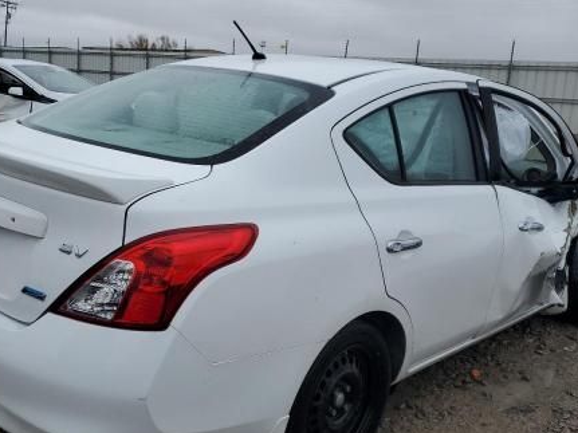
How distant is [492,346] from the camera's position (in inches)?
162

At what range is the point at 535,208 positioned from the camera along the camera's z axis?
3515 mm

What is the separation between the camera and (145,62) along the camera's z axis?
30.7 meters

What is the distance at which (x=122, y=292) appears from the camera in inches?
73.4

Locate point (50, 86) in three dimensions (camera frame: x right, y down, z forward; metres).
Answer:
(-3.40, -1.85, 9.61)

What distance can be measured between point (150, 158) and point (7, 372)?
31.5 inches

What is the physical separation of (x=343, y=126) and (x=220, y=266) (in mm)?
842

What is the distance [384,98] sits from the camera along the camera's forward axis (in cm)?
275

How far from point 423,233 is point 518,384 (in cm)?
147

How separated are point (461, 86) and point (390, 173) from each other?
2.79 ft

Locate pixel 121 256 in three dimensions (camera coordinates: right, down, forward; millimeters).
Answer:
(-470, 113, 1885)

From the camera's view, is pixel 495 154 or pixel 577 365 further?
pixel 577 365

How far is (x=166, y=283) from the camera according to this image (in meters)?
1.87

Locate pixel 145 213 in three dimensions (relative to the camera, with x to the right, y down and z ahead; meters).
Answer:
(-0.41, -0.01, 1.91)

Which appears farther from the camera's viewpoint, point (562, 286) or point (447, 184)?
point (562, 286)

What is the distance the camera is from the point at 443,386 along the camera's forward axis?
139 inches

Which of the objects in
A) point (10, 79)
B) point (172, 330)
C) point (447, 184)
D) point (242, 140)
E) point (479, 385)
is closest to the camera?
point (172, 330)

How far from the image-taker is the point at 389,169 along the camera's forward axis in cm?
267

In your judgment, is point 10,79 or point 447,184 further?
point 10,79

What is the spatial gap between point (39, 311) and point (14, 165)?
1.57ft

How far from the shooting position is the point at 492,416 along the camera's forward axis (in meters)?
3.29

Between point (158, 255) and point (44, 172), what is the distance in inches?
17.8

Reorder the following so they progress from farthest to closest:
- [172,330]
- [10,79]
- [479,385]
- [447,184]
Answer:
[10,79], [479,385], [447,184], [172,330]
